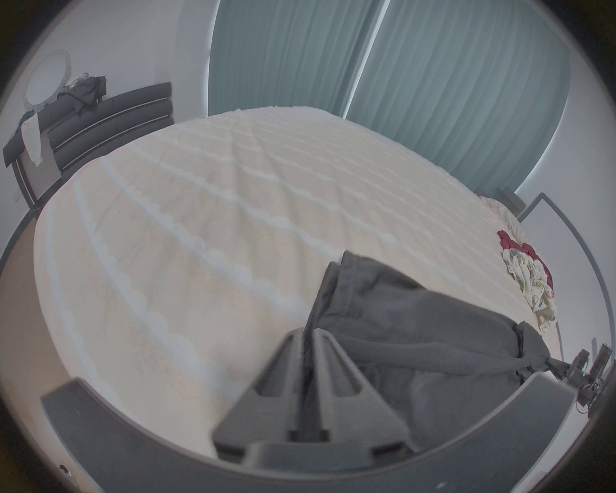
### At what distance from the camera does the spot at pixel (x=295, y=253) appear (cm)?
16.9 centimeters

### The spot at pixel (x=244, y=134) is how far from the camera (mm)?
350 millimeters

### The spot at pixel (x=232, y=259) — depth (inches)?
5.8 inches

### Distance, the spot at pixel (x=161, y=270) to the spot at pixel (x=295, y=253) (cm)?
12.9 centimeters

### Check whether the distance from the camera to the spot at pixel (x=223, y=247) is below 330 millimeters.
yes

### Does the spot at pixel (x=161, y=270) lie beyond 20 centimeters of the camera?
no

